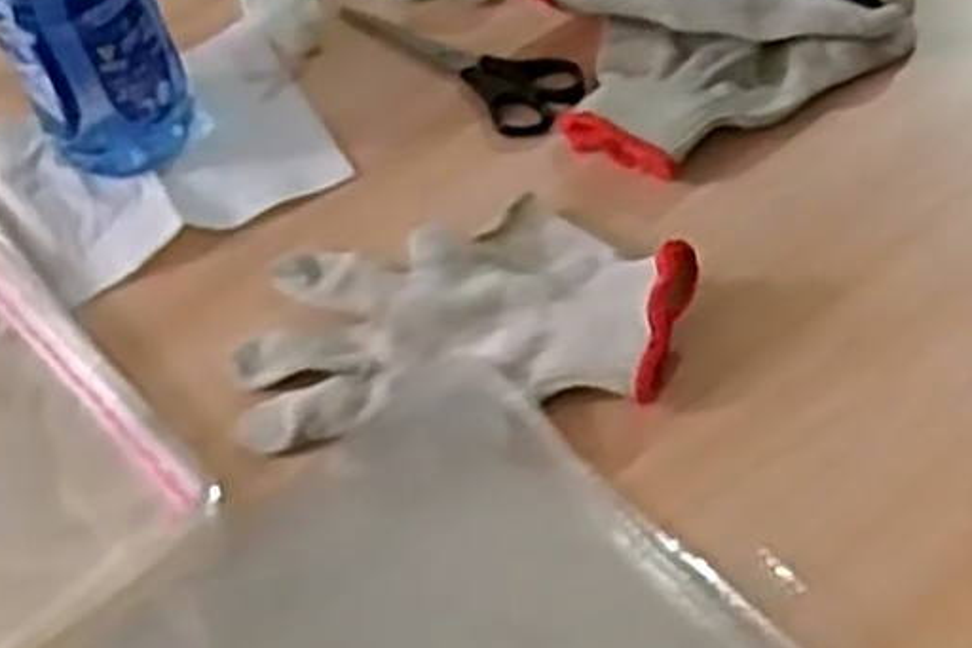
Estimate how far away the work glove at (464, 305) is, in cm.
59.8
